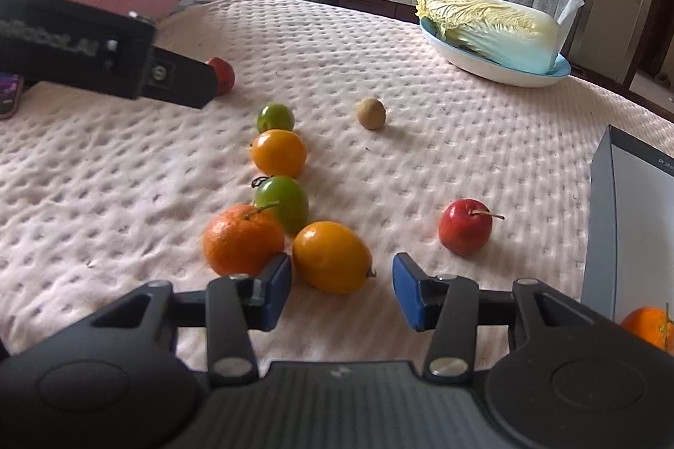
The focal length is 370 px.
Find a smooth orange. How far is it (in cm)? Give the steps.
Position in the image: (243, 237)
Endpoints: (211, 267), (271, 213)
Apparent size = sqrt((271 - 211)^2 + (267 - 213)^2) = 81 px
Actual size: about 3.8 cm
Distance = focal length * actual size / apparent size = 370 * 3.8 / 81 = 17.4 cm
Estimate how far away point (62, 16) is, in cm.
6.1
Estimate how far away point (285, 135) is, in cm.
22.3
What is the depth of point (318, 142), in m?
0.26
